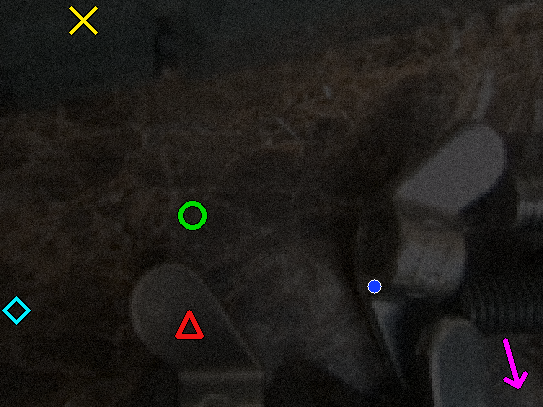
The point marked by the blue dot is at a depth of 0.111 m.
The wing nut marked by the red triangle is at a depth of 0.099 m.
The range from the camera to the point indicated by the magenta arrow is 0.135 m.
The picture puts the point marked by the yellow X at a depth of 0.056 m.
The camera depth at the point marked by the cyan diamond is 0.099 m.
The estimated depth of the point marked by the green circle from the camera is 0.110 m.
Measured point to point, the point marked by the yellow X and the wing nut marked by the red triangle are 0.060 m apart.
